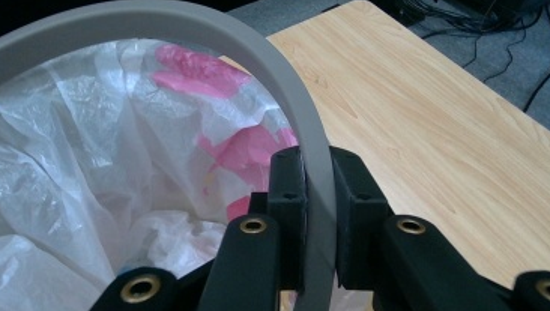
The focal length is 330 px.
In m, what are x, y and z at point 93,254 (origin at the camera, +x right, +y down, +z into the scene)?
(-0.111, 0.061, 0.199)

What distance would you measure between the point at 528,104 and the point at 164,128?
1.45 metres

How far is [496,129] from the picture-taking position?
433 mm

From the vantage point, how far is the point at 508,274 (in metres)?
0.33

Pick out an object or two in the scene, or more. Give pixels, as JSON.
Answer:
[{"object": "grey ring", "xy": [188, 18]}]

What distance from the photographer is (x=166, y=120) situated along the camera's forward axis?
0.611 feet

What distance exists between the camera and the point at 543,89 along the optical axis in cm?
123.9

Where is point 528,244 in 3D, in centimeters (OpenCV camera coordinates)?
(27.7, 9.7, 34.7)

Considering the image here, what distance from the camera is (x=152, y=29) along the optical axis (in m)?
0.16

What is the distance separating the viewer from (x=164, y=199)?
224 mm

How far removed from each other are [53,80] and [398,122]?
15.85 inches

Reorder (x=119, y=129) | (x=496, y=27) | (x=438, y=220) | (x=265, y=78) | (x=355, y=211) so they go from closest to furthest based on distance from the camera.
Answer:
(x=355, y=211), (x=265, y=78), (x=119, y=129), (x=438, y=220), (x=496, y=27)

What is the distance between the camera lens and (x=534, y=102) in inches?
47.49

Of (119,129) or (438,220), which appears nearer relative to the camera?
(119,129)

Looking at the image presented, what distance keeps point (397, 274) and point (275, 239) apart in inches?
0.99

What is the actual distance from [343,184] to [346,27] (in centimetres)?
55.9

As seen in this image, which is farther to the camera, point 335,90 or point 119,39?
point 335,90

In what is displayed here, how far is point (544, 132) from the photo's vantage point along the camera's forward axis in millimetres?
425
